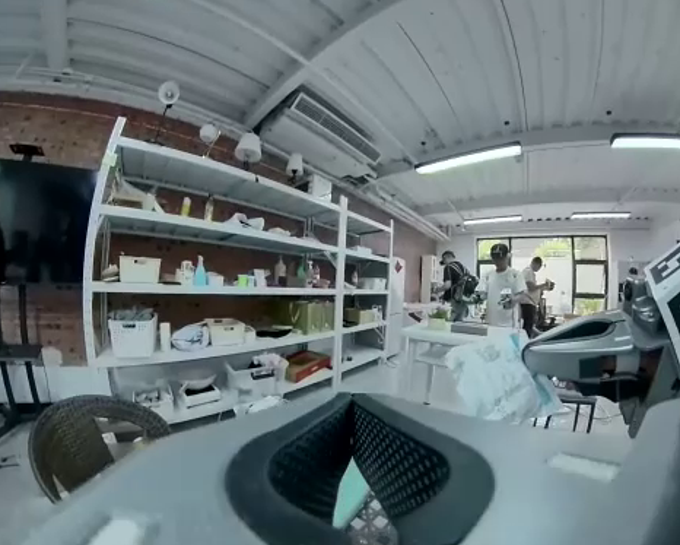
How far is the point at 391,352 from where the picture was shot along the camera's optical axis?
3.02m

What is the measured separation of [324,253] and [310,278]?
42.5cm

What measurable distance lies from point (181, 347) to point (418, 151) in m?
3.24

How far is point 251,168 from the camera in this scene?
7.023 feet

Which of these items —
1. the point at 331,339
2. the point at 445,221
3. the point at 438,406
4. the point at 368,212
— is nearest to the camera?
the point at 438,406

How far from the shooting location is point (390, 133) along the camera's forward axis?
2057mm

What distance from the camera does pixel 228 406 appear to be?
51.82 inches

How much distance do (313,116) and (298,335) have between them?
1.99 m

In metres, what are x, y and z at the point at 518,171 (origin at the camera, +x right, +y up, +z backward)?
(2.641, 1.554, -2.601)

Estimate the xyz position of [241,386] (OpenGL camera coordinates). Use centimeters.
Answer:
(-68.9, -78.0, -134.5)

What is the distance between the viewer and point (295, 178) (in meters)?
1.91

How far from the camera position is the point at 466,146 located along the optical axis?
227.9 cm

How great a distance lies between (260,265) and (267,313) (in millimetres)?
513

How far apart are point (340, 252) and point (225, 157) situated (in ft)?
4.93

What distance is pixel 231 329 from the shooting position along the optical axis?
1.43 meters

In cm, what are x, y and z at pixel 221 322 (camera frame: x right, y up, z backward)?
(-98.1, -39.8, -166.8)

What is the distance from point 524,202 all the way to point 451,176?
5.118 ft

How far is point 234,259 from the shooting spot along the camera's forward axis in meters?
2.01

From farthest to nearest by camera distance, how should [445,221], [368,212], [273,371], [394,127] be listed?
[445,221], [368,212], [394,127], [273,371]

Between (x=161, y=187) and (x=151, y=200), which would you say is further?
(x=161, y=187)

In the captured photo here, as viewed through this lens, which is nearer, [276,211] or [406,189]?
[276,211]

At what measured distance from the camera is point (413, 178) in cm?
344.7

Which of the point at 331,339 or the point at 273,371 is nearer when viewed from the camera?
the point at 273,371
